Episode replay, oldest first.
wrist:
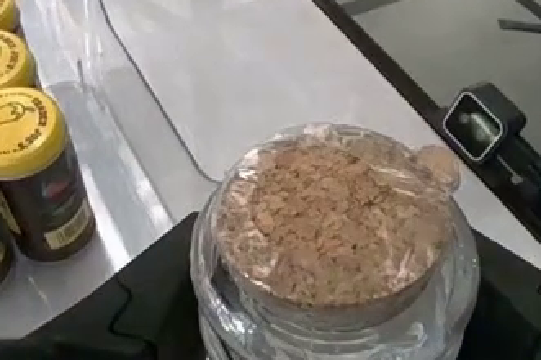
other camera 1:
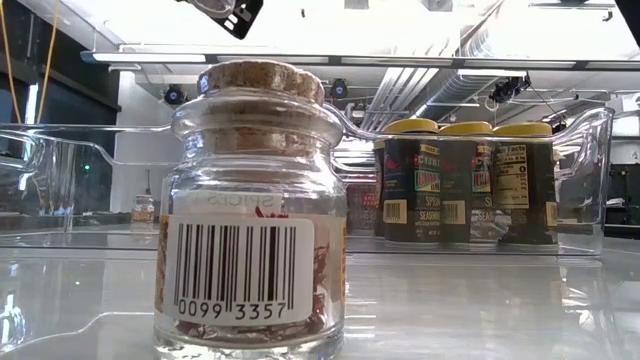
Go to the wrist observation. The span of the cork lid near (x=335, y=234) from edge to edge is 1.2 in.
